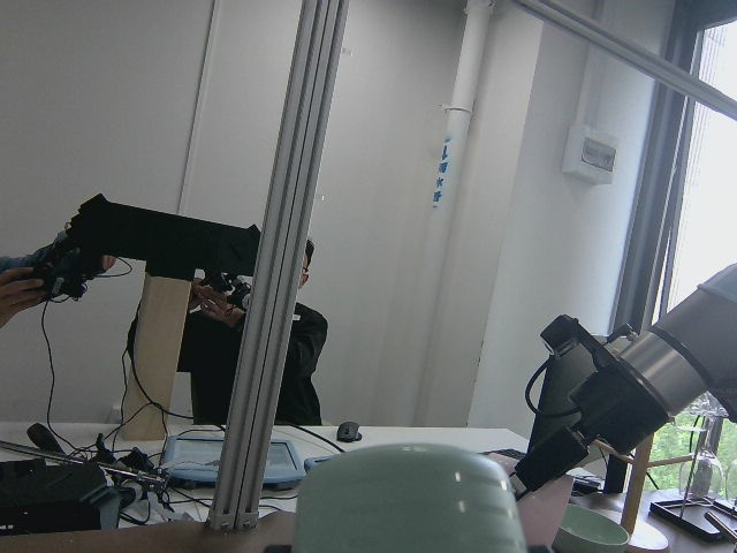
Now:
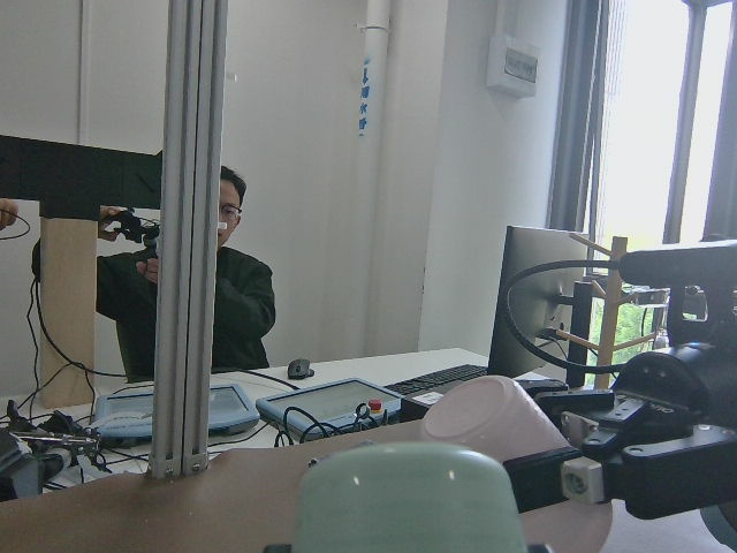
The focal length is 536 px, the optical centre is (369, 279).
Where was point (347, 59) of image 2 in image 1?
[429, 134]
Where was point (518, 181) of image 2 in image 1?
[587, 264]
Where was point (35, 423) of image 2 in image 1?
[116, 456]
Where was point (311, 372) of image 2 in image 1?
[359, 436]
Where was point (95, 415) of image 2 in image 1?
[164, 453]
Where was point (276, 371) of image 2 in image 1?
[327, 431]
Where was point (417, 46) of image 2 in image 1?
[497, 130]
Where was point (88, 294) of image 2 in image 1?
[174, 344]
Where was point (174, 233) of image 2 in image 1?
[256, 323]
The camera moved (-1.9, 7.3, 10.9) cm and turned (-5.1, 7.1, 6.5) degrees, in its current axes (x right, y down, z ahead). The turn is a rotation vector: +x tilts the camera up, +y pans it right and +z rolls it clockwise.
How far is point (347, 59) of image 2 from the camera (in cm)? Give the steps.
Match in image 1: (429, 134)
Lens distortion: small
With the camera's turn undone = (429, 134) rotated by (5.1, -7.1, -6.5) degrees = (343, 80)
Disparity in y = 80 - 59 = 21 px
Pixels from centre = 80 - 279 = -199 px
Depth = (focal length * move down - pixels from centre * move ahead) / disparity = (536 * 7.3 - (-199) * 10.9) / 21 = (3912.8 - (-2169.1)) / 21 = 6081.9 / 21 = 289.6 cm
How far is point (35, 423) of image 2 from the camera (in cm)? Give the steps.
Match in image 1: (116, 456)
Lens distortion: small
With the camera's turn undone = (116, 456) rotated by (5.1, -7.1, -6.5) degrees = (59, 446)
Disparity in x = 59 - 35 = 24 px
Pixels from centre = 59 - 369 = -310 px
Depth = (focal length * move right - pixels from centre * move ahead) / disparity = (536 * (-1.9) - (-310) * 10.9) / 24 = (-1018.4 - (-3379)) / 24 = 2360.6 / 24 = 98.4 cm
